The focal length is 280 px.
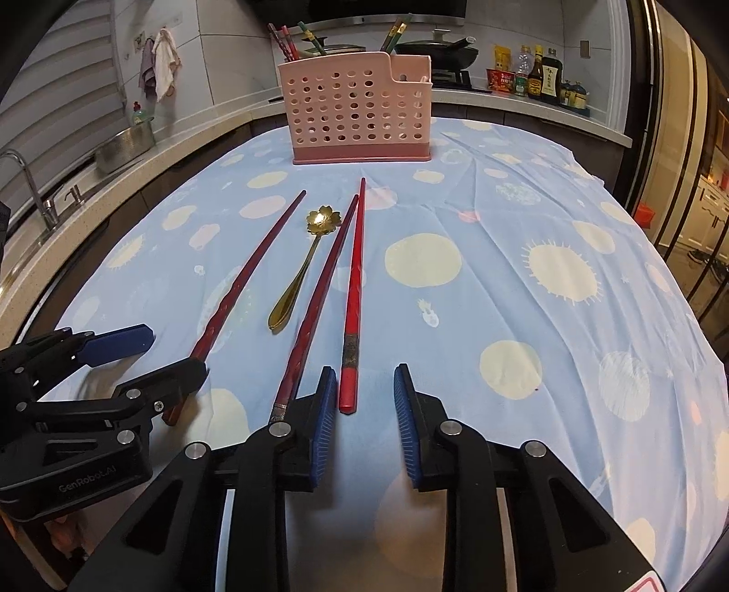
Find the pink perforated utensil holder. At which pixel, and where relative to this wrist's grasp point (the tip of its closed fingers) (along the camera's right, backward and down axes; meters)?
[357,111], offset (-0.012, -0.148, -0.268)

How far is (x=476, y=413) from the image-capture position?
0.111 meters

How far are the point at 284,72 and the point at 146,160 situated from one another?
409 millimetres

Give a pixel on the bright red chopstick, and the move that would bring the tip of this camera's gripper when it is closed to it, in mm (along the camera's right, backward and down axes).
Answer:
(354, 291), offset (-8, -35, -45)

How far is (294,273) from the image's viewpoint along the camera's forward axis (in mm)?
182

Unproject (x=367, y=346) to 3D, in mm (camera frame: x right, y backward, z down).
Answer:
(1, -140, 20)

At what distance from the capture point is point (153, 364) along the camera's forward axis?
5.38 inches

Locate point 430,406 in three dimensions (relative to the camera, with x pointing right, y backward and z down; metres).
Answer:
(0.022, -0.090, 0.034)

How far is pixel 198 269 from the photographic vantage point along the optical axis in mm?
197

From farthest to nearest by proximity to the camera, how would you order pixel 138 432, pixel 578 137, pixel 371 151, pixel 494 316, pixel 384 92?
pixel 578 137 > pixel 371 151 > pixel 384 92 > pixel 494 316 > pixel 138 432

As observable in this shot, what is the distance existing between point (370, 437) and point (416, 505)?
0.035 metres

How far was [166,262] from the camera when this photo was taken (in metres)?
0.211

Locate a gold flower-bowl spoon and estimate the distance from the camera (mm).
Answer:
[301, 268], 185 mm

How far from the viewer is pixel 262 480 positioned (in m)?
0.056

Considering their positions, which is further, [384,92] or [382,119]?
[382,119]

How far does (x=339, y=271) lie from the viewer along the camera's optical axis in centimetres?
18.0

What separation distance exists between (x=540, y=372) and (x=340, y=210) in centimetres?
19.7

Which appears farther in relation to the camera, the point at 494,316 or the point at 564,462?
the point at 494,316

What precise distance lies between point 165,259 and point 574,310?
1.088 feet

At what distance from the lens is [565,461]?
0.287 ft
